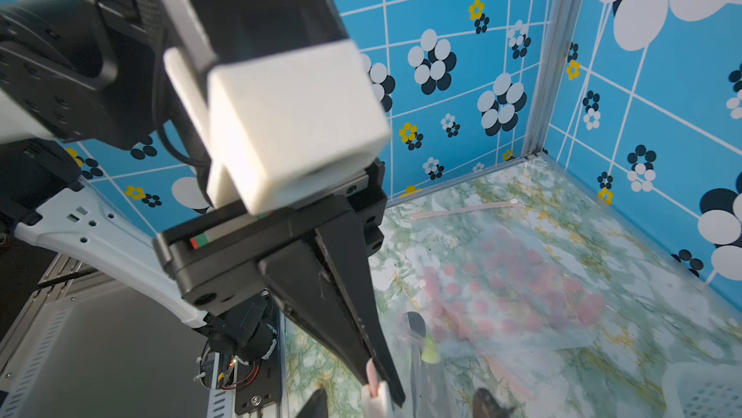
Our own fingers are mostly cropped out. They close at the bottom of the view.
lateral/vertical alignment correction for the white slider at pixel (375,405)
I need it in centimeters. Digits only. Positive means right and down. [-0.8, 2.3]
Still short of the white slider at pixel (375,405) after the jaws advance 3.6 cm straight ahead? no
